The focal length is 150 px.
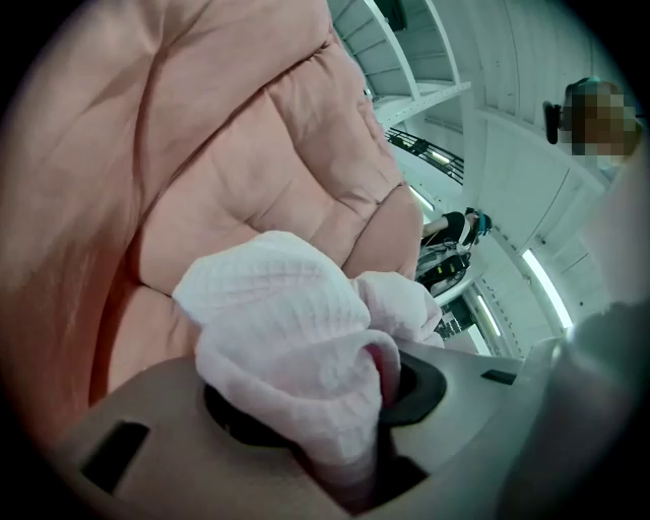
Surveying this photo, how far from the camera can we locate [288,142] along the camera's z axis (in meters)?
0.199

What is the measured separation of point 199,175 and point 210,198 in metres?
0.030

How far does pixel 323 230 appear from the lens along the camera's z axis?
293mm

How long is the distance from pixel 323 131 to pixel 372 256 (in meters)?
0.269

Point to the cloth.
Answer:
[284, 316]

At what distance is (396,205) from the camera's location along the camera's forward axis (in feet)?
1.244

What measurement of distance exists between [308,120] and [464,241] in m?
1.153

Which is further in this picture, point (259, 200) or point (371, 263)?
point (371, 263)

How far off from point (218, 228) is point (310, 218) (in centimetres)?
15.1

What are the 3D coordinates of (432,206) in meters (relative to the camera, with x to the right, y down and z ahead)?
(2.848, -1.356, 3.510)

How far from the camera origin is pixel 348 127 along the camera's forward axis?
0.208 metres

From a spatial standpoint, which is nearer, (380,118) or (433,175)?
(380,118)

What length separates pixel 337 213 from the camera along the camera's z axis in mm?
307

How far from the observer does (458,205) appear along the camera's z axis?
8.601 feet

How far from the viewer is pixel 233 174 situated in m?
0.158

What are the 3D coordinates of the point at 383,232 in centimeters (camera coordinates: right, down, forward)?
(14.2, -6.2, 36.0)

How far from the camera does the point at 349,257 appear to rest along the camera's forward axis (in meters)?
0.354

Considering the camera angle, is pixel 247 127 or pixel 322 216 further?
pixel 322 216
